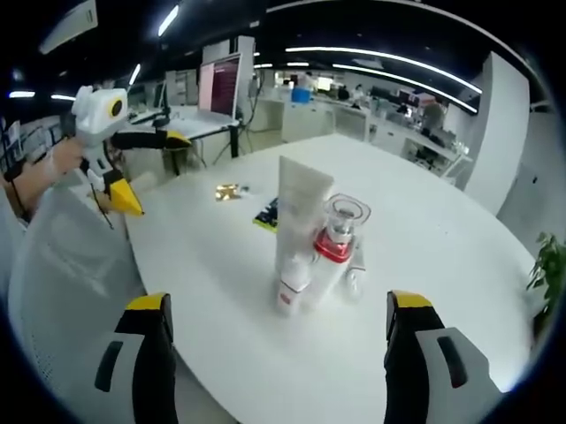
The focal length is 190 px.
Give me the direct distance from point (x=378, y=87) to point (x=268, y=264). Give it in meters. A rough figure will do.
5.37 meters
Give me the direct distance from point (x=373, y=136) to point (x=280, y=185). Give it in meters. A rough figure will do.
2.31 meters
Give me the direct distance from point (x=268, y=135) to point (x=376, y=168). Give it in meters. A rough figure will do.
2.94 meters
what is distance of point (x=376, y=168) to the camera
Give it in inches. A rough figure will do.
27 inches
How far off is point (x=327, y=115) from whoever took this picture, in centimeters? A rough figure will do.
217 centimeters
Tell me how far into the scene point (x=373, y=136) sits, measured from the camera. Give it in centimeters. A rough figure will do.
197 centimeters
